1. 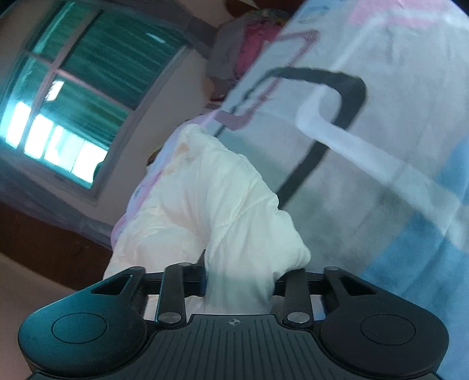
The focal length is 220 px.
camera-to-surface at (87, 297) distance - 2 inches
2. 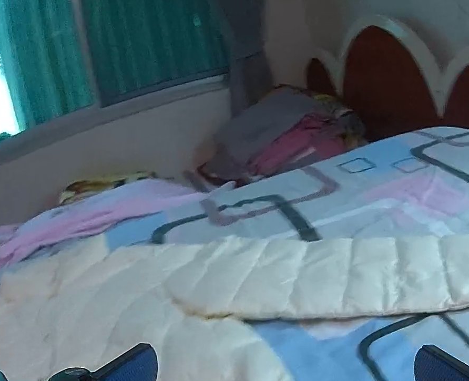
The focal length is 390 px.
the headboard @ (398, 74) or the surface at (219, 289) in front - the surface at (219, 289)
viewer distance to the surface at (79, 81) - 76 inches
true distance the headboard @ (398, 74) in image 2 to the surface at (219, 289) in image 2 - 51 inches
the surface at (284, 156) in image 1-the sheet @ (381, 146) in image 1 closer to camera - the sheet @ (381, 146) in image 1
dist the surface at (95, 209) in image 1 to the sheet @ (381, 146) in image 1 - 82 inches
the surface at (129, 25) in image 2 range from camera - 76 inches
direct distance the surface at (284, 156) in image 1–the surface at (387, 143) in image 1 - 5 inches
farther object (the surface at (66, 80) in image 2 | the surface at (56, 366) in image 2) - the surface at (66, 80) in image 2
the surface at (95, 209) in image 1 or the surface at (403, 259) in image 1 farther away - the surface at (95, 209) in image 1
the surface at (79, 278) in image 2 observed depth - 22 inches
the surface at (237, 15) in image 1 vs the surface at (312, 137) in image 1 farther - the surface at (237, 15) in image 1
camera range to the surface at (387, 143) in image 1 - 6 inches
